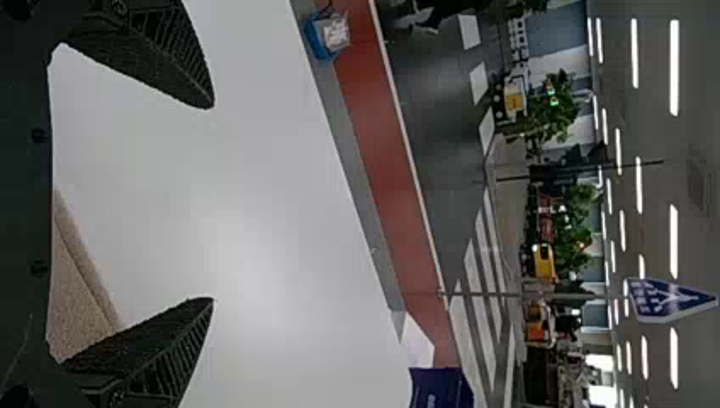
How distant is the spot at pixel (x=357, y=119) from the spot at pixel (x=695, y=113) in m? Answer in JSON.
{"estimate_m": 4.5}
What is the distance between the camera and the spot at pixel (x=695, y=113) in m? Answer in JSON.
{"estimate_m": 4.4}
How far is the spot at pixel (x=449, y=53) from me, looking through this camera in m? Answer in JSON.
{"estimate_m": 5.0}
